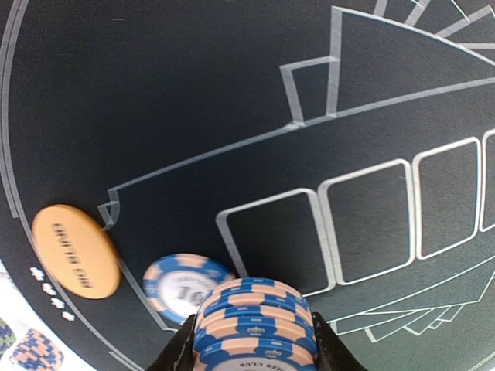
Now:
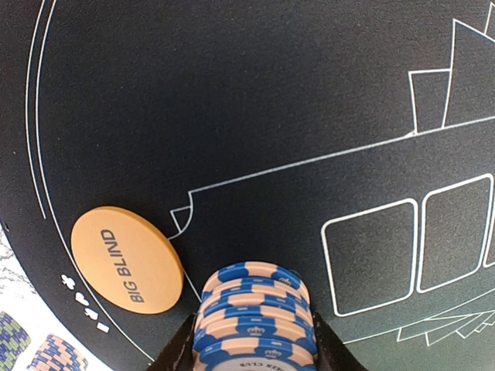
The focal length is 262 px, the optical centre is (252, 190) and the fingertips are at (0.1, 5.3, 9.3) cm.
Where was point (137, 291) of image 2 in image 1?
[85, 277]
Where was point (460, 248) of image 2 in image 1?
[382, 239]
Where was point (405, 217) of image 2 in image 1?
[303, 206]
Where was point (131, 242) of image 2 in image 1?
[75, 234]
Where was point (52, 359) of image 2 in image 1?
[30, 350]
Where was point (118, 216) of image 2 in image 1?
[64, 212]
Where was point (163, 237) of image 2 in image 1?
[100, 229]
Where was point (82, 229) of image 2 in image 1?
[39, 224]
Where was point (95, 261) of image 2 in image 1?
[52, 252]
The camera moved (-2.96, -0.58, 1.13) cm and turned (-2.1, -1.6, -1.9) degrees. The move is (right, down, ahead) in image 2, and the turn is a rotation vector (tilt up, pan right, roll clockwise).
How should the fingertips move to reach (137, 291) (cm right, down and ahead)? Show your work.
Match in image 1: (85, 277)
Lens distortion: too large to triangulate
Depth by eye ≈ 9.1 cm
Right of the camera ≈ -4.5 cm
Down from the camera ≈ 3.9 cm
Offset = (right, down, depth) − fingertips = (-4.5, 3.9, 9.1) − (0.1, 5.3, 9.3) = (-4.6, -1.4, -0.2) cm
Between the fingers? maybe
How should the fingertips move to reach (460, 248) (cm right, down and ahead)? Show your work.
Match in image 1: (382, 239)
Lens distortion: too large to triangulate
Depth by eye ≈ 7.8 cm
Right of the camera ≈ 8.2 cm
Down from the camera ≈ 2.2 cm
Offset = (right, down, depth) − fingertips = (8.2, 2.2, 7.8) − (0.1, 5.3, 9.3) = (8.1, -3.1, -1.5) cm
Between the fingers? no
